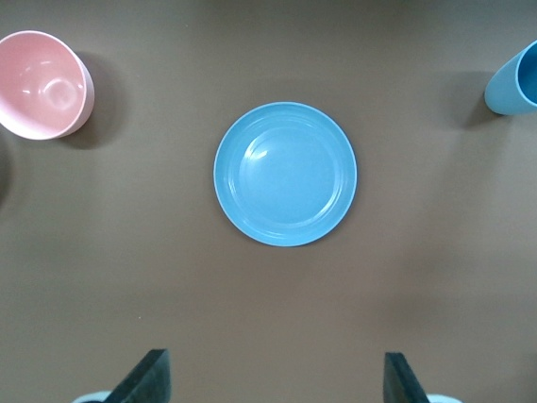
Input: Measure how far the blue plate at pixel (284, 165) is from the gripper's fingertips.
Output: 15.4 inches
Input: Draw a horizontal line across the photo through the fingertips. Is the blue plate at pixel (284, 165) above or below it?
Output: above
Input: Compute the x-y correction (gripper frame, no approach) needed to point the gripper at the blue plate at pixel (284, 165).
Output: 0.6 inches left, 4.2 inches up
